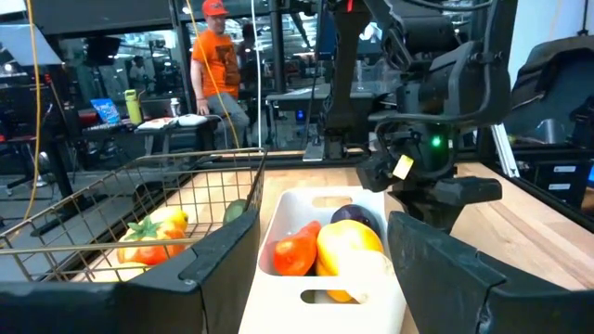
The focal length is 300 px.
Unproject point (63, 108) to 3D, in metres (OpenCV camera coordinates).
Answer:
(-1.692, -0.444, 2.129)

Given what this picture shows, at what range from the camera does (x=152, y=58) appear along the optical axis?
3.355 meters

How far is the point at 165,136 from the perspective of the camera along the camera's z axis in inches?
82.48

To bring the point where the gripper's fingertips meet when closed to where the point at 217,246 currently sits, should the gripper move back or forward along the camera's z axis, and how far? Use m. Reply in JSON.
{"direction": "back", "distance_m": 0.035}

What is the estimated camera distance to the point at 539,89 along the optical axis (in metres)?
1.156

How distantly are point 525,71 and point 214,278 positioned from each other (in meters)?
1.567

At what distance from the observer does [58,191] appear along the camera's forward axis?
308.6 centimetres

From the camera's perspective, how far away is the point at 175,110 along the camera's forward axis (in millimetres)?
2354

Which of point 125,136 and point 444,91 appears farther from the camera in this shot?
point 125,136

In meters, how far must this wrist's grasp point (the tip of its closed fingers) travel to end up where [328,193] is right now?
0.317

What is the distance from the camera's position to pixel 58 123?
2.129m

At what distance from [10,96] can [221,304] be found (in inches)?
112.55

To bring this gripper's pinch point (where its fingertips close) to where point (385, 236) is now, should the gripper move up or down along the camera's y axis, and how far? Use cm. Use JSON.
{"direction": "down", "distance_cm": 6.4}

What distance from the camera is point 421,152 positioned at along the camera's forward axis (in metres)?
0.320

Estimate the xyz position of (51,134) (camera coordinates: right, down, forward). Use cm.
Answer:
(-178.9, -25.9, 214.1)

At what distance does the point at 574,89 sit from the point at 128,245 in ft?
4.386

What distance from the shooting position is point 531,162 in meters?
0.707

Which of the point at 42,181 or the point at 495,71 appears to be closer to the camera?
the point at 495,71

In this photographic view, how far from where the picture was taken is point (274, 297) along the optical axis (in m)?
0.259

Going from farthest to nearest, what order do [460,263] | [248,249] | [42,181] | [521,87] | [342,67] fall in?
[42,181] → [521,87] → [342,67] → [248,249] → [460,263]

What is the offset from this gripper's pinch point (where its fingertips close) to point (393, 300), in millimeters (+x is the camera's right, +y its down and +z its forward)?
(67, 89, 137)

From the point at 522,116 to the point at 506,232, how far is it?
3.345 ft

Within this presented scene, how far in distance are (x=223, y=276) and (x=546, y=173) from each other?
2.891 feet

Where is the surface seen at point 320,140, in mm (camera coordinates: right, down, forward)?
(64, -90, 922)

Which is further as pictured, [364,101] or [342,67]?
[364,101]

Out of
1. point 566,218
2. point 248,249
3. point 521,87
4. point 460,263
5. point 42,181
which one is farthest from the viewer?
point 42,181

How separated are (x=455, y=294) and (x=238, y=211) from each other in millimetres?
387
